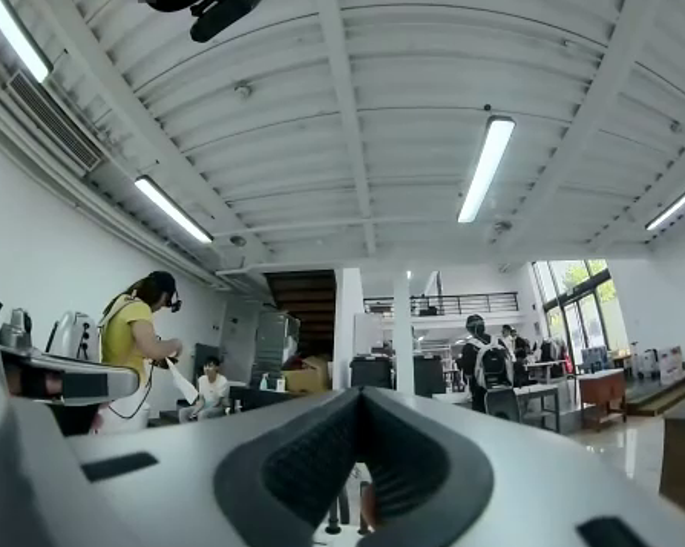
**What's the camera's distance to the spot at pixel (448, 201), in meters? Format: JSON**
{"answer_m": 2.45}

**distance from camera to the spot at pixel (368, 331), in meters? Format: JSON**
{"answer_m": 4.57}

**What's the camera's distance to the spot at pixel (224, 255), in meters? Format: JSON**
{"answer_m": 3.73}

**How far back from the lens is the spot at pixel (504, 180), in meters? Format: JSON**
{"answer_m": 2.02}

**Of the spot at pixel (367, 80) and the spot at pixel (376, 167), which one is farther from the camera? Format: JSON**
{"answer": "spot at pixel (376, 167)"}

